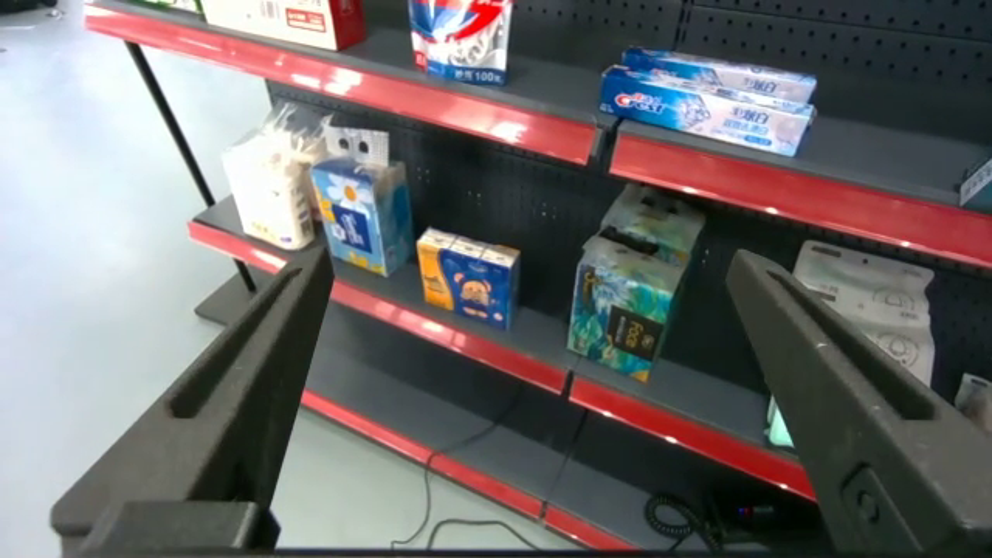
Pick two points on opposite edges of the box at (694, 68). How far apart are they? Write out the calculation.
Physical size ≈ 19.3 cm
Opposite edges: (623, 55), (812, 90)
Apparent size = √((812 - 623)² + (90 - 55)²) = 192 px
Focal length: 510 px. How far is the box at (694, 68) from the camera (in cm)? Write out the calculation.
Distance from the camera = focal length · physical size / apparent size = 510 · 19.3 / 192 = 51.3 cm
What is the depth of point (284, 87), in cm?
101.5
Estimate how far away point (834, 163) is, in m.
0.466
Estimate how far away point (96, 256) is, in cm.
157.4
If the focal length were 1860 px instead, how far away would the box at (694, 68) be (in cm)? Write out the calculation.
Distance from the camera = focal length · physical size / apparent size = 1860 · 19.3 / 192 = 187.0 cm
